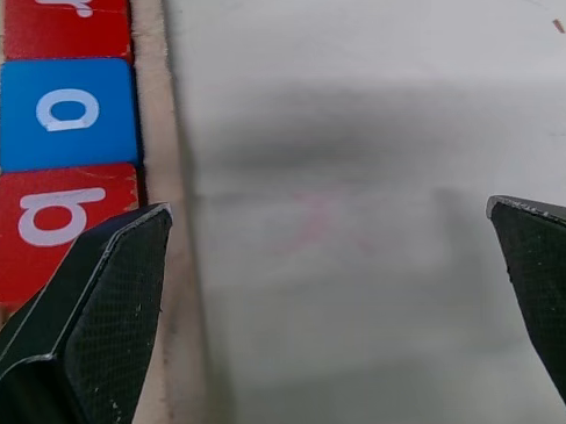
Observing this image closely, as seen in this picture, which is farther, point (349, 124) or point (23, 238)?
point (349, 124)

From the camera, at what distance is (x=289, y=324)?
0.129 meters

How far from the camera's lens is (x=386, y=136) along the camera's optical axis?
0.512ft

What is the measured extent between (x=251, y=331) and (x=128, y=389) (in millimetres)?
54

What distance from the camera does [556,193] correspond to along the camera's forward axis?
157mm

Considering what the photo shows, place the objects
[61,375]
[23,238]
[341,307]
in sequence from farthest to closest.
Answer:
[341,307] → [23,238] → [61,375]

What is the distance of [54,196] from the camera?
0.107 metres

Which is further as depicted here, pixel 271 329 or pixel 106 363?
pixel 271 329

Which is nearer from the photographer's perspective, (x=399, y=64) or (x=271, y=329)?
(x=271, y=329)

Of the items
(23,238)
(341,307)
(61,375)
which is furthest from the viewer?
(341,307)

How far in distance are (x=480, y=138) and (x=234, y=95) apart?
89mm

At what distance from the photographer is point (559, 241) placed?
78mm

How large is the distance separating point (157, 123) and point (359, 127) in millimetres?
67

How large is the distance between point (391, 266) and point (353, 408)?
0.137 ft

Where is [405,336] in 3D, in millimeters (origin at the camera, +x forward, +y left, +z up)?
(132, -35, -36)

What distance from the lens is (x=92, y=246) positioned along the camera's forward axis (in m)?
0.072

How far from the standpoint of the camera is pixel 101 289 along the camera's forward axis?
0.067m

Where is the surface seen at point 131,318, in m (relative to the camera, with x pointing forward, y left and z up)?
(0.076, 0.025, -0.018)

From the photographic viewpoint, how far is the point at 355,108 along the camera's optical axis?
15.7 cm

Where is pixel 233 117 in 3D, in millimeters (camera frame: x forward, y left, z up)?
(146, 16, 30)

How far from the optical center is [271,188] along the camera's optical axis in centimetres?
14.1

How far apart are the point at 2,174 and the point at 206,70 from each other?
7.0cm

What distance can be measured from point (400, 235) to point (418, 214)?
0.010 meters
